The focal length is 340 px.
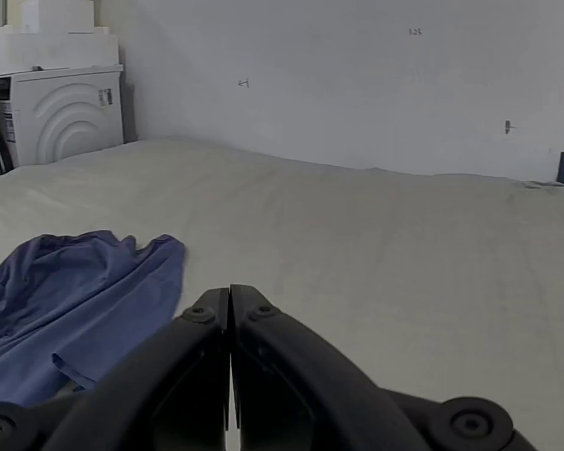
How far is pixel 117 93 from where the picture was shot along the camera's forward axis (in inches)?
51.39

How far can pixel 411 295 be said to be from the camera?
1.631ft

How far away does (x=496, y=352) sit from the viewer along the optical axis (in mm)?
377

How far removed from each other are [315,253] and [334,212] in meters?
0.19

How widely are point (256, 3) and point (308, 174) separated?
26.95 inches

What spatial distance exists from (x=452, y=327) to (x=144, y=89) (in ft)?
5.08

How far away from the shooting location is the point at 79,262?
1.623ft

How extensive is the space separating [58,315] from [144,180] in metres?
0.56

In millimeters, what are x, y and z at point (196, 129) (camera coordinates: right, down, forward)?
(-371, -414, 1390)

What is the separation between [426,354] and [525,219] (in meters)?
0.53

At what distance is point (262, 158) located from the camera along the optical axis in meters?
1.16

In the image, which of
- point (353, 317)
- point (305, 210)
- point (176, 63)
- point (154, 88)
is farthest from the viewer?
point (154, 88)

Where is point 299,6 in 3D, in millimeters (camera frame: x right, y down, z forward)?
(83, -761, 1014)

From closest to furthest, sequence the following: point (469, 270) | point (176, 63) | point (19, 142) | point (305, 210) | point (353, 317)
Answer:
point (353, 317)
point (469, 270)
point (305, 210)
point (19, 142)
point (176, 63)

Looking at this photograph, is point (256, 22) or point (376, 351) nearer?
point (376, 351)

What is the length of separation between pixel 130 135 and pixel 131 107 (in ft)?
0.49

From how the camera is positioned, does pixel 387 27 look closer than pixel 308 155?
Yes

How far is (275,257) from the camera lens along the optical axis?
589 millimetres

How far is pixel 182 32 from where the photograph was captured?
122.1cm

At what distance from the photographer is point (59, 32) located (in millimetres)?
970

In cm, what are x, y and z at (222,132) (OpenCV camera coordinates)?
(-24.5, -38.2, 134.4)

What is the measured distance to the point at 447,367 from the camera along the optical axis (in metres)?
0.37

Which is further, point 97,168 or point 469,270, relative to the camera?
point 97,168
